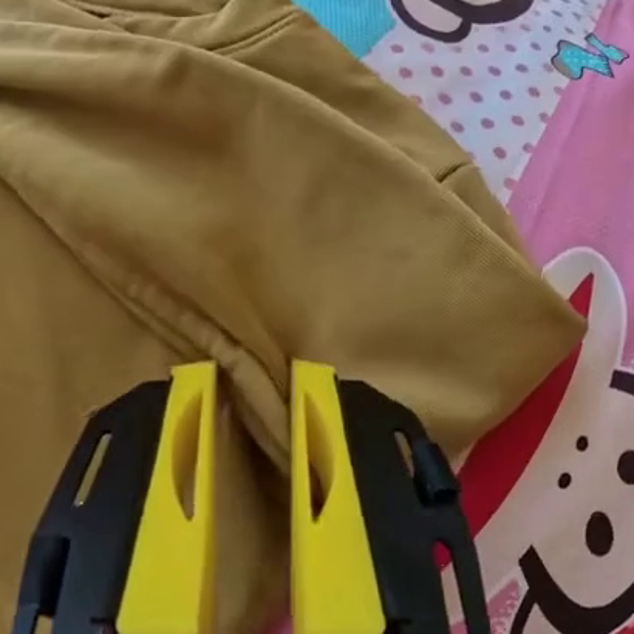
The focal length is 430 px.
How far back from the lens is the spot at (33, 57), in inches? The spot at (33, 57) sits about 6.4 inches away.
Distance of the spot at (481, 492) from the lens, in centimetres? It's roughly 16.8 centimetres from the lens.
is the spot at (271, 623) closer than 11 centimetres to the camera nope
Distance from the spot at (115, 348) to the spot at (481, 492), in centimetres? 16.4 centimetres or so.
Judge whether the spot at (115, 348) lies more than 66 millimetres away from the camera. yep
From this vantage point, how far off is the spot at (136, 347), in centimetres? Estimated at 16.1 centimetres.
